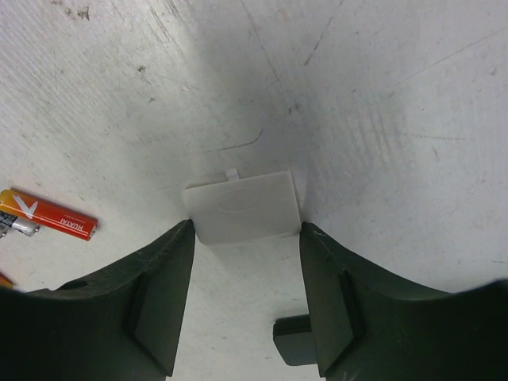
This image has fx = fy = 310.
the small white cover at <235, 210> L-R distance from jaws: 0.5 centimetres left
